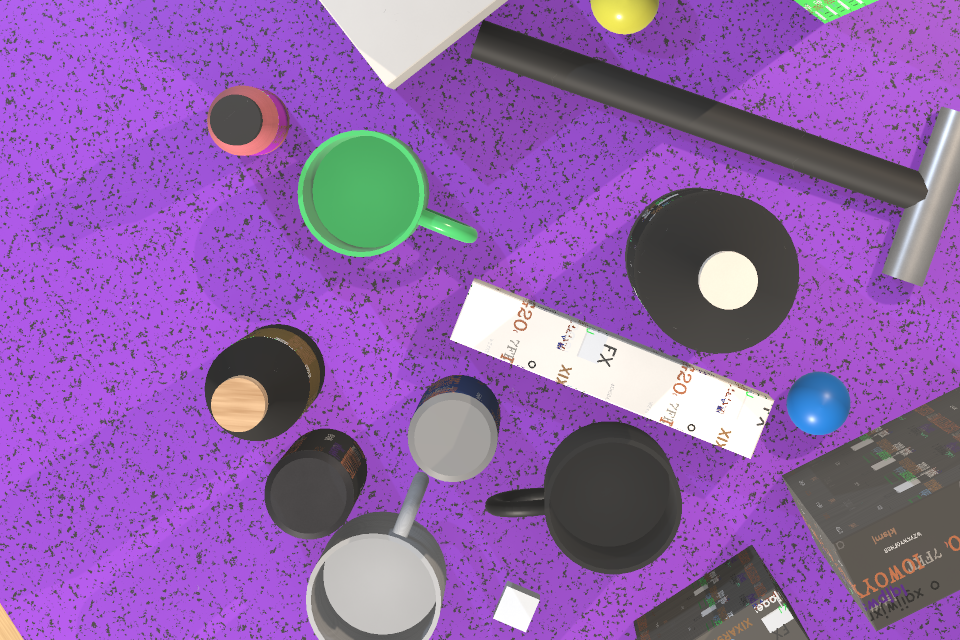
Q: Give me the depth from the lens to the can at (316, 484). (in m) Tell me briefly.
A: It's about 1.60 metres away.
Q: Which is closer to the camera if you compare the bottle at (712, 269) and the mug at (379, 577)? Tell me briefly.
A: The closer one is the bottle.
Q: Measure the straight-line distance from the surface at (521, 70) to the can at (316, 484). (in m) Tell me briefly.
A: Somewhere around 0.30 metres.
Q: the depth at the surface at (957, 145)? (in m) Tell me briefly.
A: About 1.69 metres from the camera.
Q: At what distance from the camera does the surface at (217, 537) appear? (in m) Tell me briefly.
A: Roughly 1.74 metres from the viewpoint.
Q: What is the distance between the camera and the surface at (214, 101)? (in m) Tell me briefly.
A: Estimated at 1.63 metres.
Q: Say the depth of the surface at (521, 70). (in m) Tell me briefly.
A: 1.69 metres.
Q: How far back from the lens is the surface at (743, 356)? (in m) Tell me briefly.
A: Looks like 1.72 metres.
